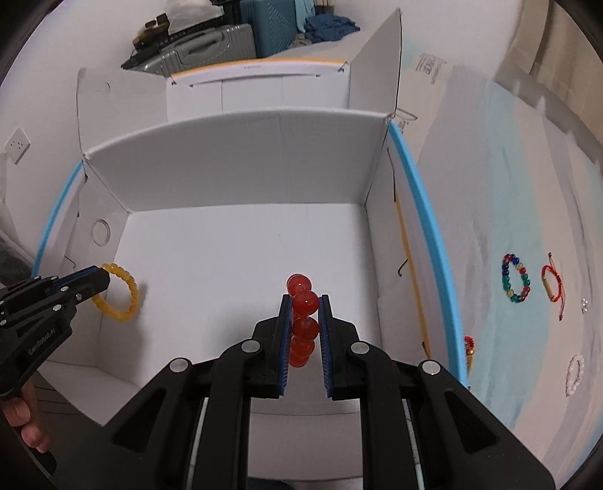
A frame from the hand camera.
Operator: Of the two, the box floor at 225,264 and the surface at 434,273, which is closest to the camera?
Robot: It's the surface at 434,273.
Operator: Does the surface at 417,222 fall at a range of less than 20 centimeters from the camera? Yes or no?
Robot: Yes
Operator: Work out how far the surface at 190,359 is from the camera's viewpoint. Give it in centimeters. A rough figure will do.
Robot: I'd estimate 18 centimeters.
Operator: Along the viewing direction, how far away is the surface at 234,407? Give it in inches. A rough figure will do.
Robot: I'd say 2 inches.
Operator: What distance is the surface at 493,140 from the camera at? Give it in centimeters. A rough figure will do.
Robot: Somewhere near 38 centimeters.
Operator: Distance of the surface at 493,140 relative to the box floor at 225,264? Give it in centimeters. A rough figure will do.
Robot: I get 62 centimeters.
